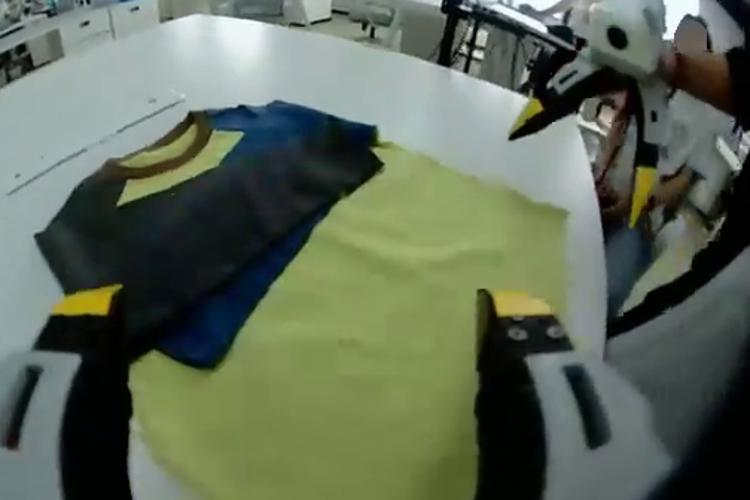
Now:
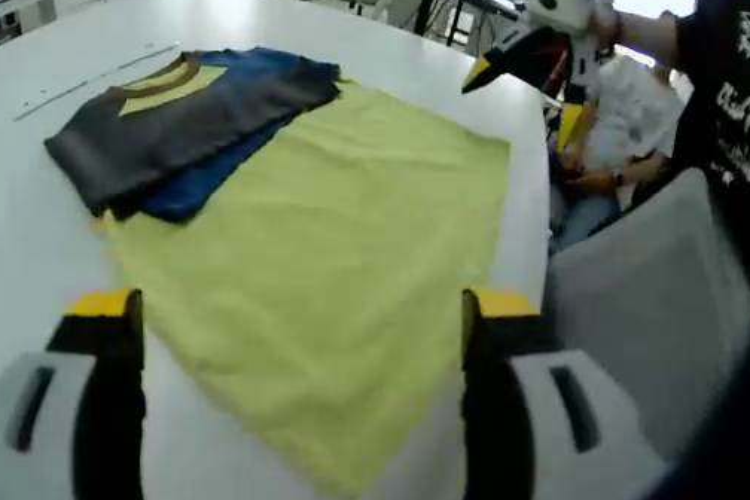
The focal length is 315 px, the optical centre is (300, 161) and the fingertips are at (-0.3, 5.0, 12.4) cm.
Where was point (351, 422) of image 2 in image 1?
out of view
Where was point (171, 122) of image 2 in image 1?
[181, 220]
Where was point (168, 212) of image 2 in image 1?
[189, 360]
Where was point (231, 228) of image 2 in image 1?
[266, 378]
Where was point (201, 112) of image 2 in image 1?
[216, 203]
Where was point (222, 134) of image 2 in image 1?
[245, 241]
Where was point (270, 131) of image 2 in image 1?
[303, 232]
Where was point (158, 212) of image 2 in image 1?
[177, 357]
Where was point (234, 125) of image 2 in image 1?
[258, 225]
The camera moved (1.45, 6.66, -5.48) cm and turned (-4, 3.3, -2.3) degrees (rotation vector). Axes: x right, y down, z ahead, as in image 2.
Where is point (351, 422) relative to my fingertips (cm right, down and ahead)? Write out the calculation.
Same point in image 1: out of view, so can't triangulate
Depth ~ 12.1 cm
Right of the camera ~ 2.7 cm
Down from the camera ~ 13.8 cm
From the fingertips = (right, down, depth) - fingertips = (2.7, 13.8, 12.1) - (-0.3, 5.0, 12.4) = (3.0, 8.8, -0.3) cm
Between the fingers? no
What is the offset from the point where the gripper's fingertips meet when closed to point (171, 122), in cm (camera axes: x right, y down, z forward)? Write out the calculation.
Same point in image 1: (181, 220)
Lens distortion: too large to triangulate
Depth ~ 29.2 cm
Right of the camera ~ -12.8 cm
Down from the camera ~ -3.8 cm
From the fingertips = (right, down, depth) - fingertips = (-12.8, -3.8, 29.2) - (-0.3, 5.0, 12.4) = (-12.5, -8.8, 16.8) cm
Between the fingers? no
